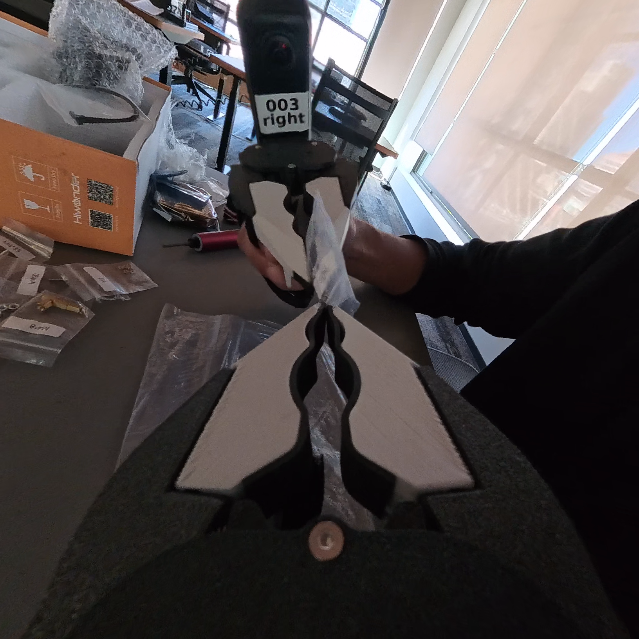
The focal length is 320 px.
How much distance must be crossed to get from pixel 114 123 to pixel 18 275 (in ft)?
0.726

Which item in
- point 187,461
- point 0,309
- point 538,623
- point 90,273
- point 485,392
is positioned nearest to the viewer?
point 538,623

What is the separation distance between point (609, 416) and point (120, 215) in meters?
0.441

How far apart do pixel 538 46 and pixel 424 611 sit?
4.015m

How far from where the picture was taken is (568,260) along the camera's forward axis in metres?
0.355

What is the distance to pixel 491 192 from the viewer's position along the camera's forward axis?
2717mm

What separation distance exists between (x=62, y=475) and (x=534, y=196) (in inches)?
111.89

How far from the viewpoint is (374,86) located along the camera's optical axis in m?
5.124

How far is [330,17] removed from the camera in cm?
473.8

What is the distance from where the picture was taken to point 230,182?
0.743 feet

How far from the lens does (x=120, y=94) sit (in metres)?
0.386

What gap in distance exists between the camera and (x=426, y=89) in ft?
16.252

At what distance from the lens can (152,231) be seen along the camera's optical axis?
1.156 ft

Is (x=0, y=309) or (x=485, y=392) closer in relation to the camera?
(x=0, y=309)

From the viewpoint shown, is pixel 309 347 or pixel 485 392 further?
pixel 485 392

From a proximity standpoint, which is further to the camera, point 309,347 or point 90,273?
point 90,273

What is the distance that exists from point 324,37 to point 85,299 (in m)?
6.111

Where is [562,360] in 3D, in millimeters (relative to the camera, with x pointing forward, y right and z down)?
(300, 242, 43)

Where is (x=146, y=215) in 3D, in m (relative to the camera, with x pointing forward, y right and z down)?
(0.371, -0.193, -0.114)

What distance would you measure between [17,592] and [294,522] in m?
0.123

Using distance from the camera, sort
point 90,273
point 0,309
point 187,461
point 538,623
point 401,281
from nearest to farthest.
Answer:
point 538,623
point 187,461
point 0,309
point 90,273
point 401,281

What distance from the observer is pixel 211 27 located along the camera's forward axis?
10.520 ft

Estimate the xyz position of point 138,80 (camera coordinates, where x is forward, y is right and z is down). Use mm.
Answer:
(410, -216, -285)
